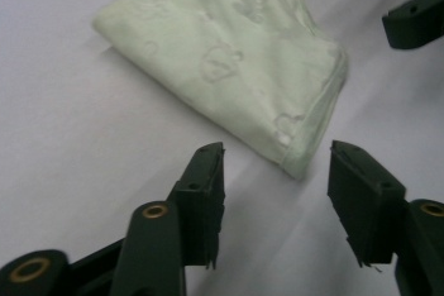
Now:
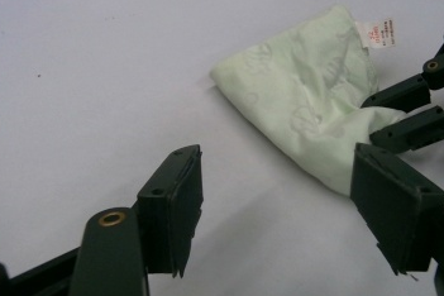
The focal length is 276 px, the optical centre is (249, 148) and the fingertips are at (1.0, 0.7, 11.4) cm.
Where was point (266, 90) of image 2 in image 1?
[167, 35]
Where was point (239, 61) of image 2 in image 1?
[127, 5]
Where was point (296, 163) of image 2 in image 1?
[211, 120]
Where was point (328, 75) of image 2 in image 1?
[239, 2]
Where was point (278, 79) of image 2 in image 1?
[180, 19]
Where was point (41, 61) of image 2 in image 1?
out of view
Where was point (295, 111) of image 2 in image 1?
[206, 55]
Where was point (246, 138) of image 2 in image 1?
[148, 99]
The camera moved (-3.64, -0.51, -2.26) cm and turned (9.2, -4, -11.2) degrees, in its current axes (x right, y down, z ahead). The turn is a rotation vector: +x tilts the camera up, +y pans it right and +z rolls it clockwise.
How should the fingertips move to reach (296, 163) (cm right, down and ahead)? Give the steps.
In image 1: (211, 120)
Lens distortion: small
Without the rotation = (211, 120) rotated by (-9.2, 4, 11.2) degrees = (232, 159)
Shift in x = 232 − 296 = -64 px
Pixels from centre = 232 − 249 = -17 px
Depth = (focal length × move right − pixels from centre × move ahead) ÷ shift = (276 × (-3.64) − (-17) × (-2.26)) ÷ (-64) = (-1004.64 − 38.42) ÷ (-64) = -1043.06 ÷ (-64) = 16.3 cm
Right of the camera = (x − centre x) × depth ÷ focal length = (296 − 249) × 16.3 ÷ 276 = 2.8 cm
Down from the camera = (y − centre y) × depth ÷ focal length = (163 − 148) × 16.3 ÷ 276 = 0.9 cm
From the fingertips = (right, down, depth) − fingertips = (2.8, 0.9, 16.3) − (1.0, 0.7, 11.4) = (1.8, 0.2, 4.9) cm
Would closing now pinch that exact spot? no
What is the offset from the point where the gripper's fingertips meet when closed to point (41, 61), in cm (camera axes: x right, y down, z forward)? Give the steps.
In image 1: out of view, so can't triangulate
Depth by eye ≈ 19.8 cm
Right of the camera ≈ -15.2 cm
Down from the camera ≈ -6.3 cm
From the fingertips = (right, down, depth) − fingertips = (-15.2, -6.3, 19.8) − (1.0, 0.7, 11.4) = (-16.2, -7.0, 8.4) cm
Would closing now pinch that exact spot? no
